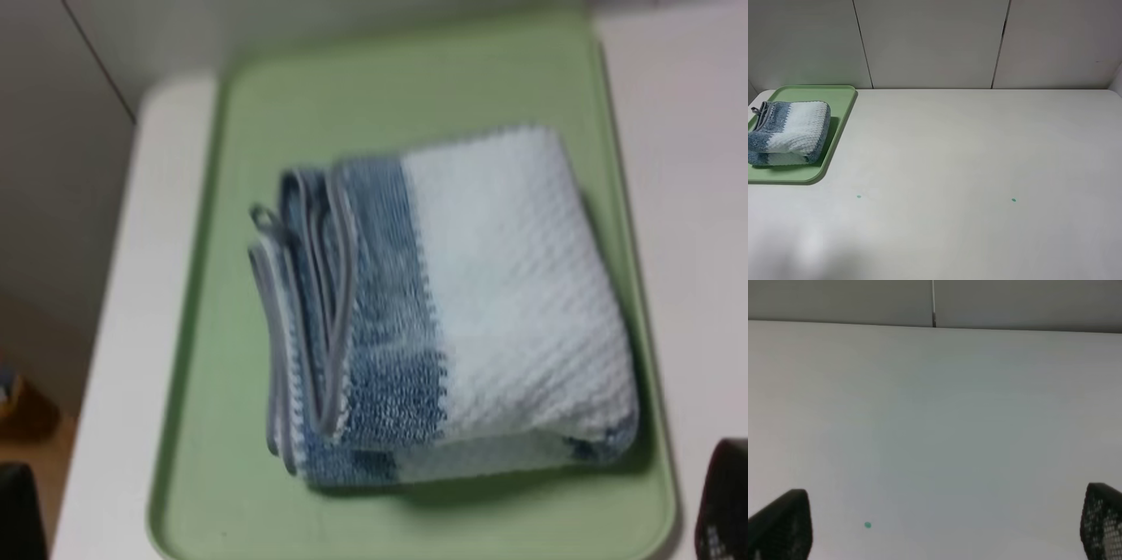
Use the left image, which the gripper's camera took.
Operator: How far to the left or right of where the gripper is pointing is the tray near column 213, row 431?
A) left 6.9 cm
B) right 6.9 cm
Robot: A) left 6.9 cm
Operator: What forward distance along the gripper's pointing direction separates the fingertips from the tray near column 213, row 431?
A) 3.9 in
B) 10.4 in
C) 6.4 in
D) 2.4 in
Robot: B) 10.4 in
